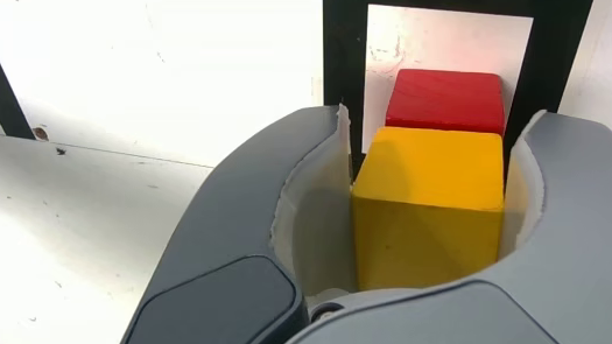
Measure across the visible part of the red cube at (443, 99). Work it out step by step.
Actual size ≈ 4.0 cm
Edges: (390, 96), (504, 104)
Size in pixels = √((504 − 390)² + (104 − 96)²) = 114 px
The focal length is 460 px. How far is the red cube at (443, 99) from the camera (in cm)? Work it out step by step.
Depth = focal length × actual size ÷ size in pixels = 460 × 4.0 ÷ 114 = 16.1 cm
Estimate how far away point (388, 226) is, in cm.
12.1
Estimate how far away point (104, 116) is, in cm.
23.5
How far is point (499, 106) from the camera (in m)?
0.156
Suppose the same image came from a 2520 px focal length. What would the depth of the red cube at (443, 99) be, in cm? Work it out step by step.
Depth = focal length × actual size ÷ size in pixels = 2520 × 4.0 ÷ 114 = 88.4 cm
